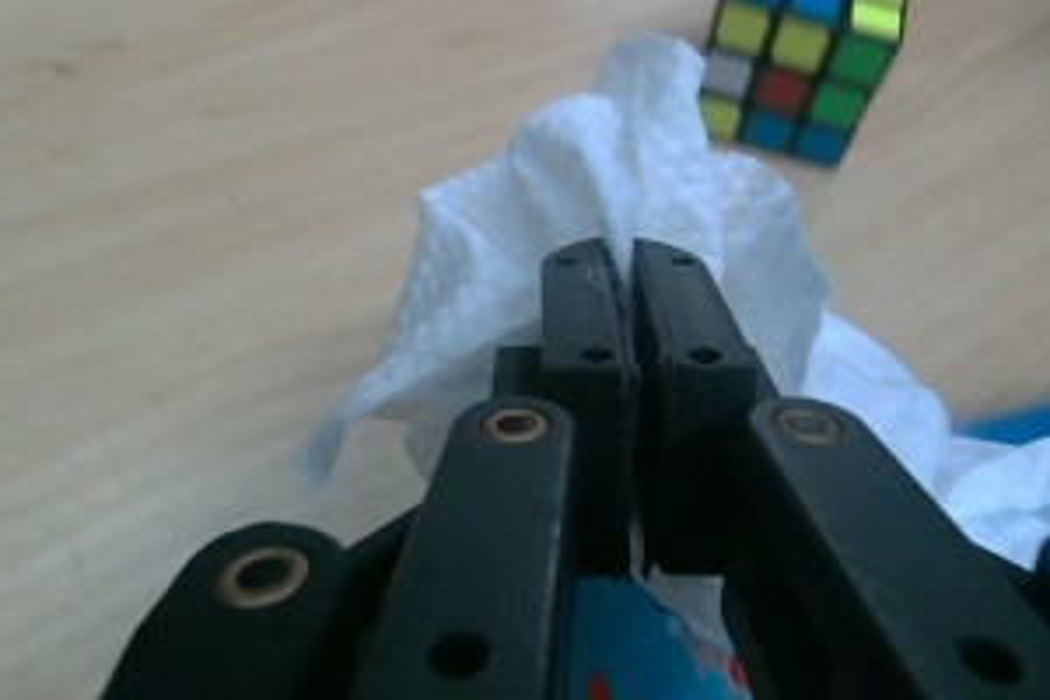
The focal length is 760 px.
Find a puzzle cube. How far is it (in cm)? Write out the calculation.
Pixel: (810, 8)
Opposite edges: (720, 15), (889, 58)
Apparent size = sqrt((889 - 720)^2 + (58 - 15)^2) = 174 px
Actual size ≈ 5.3 cm
Distance from the camera = focal length * actual size / apparent size = 760 * 5.3 / 174 = 23.1 cm
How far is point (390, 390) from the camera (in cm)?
11.9
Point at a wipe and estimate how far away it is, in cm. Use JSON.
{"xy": [610, 169], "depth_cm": 12.4}
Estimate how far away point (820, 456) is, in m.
0.067
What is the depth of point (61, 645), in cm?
17.1
